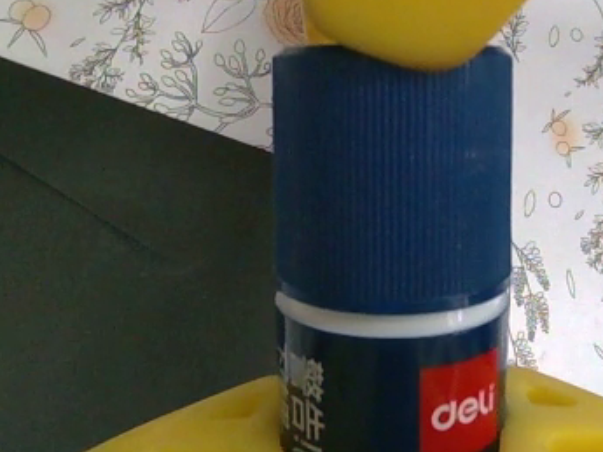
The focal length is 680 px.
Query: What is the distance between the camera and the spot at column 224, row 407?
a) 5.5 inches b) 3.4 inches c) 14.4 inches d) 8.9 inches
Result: b) 3.4 inches
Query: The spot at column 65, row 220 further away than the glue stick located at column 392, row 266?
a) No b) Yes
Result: b) Yes
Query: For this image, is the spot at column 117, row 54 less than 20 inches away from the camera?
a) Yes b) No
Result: a) Yes
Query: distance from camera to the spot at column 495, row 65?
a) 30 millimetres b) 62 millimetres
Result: b) 62 millimetres
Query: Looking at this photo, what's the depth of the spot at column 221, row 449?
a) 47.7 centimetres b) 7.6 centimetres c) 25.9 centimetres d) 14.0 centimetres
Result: b) 7.6 centimetres
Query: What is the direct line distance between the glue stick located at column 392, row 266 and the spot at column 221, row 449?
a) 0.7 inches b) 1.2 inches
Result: b) 1.2 inches
